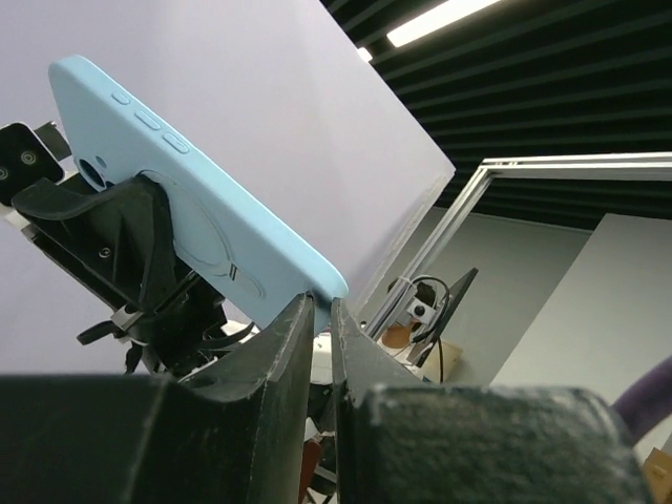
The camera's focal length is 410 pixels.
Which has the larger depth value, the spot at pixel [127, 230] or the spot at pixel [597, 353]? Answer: The spot at pixel [597, 353].
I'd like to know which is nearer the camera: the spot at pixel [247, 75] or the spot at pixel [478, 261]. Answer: The spot at pixel [247, 75].
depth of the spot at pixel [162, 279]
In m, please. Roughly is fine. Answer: 0.21 m.
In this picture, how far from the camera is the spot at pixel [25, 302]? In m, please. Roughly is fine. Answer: 0.66 m.
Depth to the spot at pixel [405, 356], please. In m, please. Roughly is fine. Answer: 0.79 m.
